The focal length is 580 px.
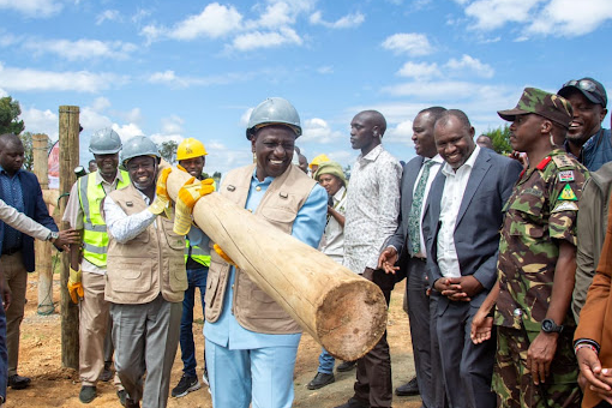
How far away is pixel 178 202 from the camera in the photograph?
3346mm

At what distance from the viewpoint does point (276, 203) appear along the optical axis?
3292 millimetres

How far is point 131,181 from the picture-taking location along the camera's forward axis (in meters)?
4.60

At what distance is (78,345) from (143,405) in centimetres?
219

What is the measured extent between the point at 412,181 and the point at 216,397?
2218 mm

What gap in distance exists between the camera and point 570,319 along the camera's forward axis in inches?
117

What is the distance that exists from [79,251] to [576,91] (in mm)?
4358

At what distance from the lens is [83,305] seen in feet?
17.7

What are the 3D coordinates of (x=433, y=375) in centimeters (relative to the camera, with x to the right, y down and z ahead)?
(89, 119, 405)

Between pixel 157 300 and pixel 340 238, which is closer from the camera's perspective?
pixel 157 300

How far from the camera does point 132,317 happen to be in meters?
4.36

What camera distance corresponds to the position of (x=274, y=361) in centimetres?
315

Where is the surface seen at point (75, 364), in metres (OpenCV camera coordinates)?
(-2.43, 1.68, 5.98)

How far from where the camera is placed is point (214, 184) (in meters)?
3.33

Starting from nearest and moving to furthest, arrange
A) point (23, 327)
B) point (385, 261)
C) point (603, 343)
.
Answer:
1. point (603, 343)
2. point (385, 261)
3. point (23, 327)

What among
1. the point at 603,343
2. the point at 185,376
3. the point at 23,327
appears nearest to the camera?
the point at 603,343

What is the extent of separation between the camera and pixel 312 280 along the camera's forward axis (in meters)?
1.88

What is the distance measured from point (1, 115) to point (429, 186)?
3690cm

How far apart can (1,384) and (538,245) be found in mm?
2666

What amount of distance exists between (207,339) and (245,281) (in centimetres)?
49

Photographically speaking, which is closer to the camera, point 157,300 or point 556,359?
point 556,359

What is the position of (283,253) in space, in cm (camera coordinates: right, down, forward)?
(-8, 18, 213)

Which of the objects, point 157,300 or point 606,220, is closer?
point 606,220
